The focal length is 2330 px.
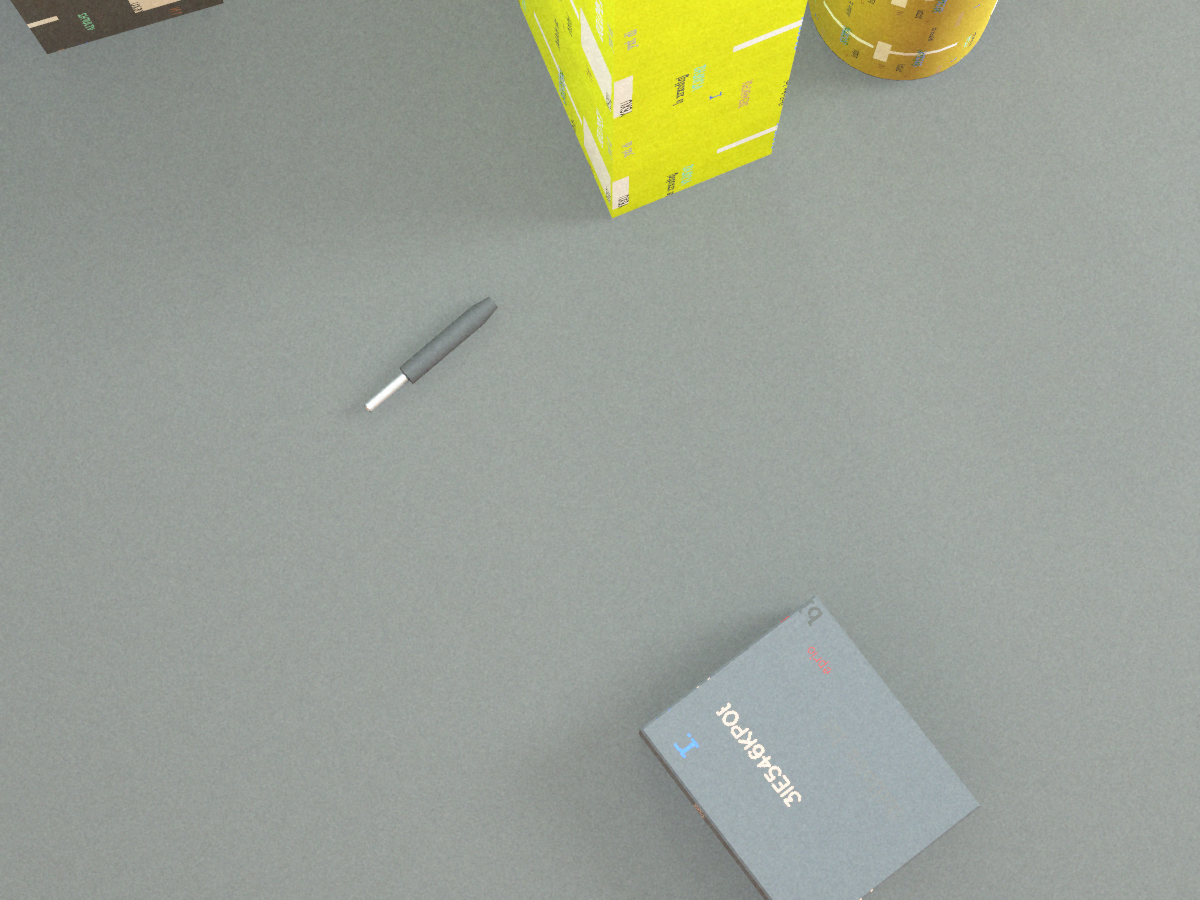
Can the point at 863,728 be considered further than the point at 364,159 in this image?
No

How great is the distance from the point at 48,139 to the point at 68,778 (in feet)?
0.742

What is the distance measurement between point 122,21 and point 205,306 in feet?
0.349

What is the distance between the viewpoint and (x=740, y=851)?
29.78 inches

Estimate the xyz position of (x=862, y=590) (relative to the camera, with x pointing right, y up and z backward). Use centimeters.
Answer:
(9.0, -4.8, -80.0)

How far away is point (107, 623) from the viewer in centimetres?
79.8

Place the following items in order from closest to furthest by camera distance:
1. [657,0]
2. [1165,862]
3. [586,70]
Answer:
[657,0] → [586,70] → [1165,862]

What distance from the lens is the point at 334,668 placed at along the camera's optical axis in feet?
2.610

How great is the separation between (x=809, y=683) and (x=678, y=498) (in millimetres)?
83

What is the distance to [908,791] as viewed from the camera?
2.492ft

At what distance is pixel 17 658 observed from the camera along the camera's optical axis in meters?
0.796

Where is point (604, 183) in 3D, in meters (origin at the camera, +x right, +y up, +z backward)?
(0.002, 0.092, -0.803)

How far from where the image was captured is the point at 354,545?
0.803 meters

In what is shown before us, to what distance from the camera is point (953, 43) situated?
2.621 ft

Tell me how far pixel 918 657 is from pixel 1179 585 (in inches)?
3.69

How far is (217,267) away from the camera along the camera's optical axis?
820 mm
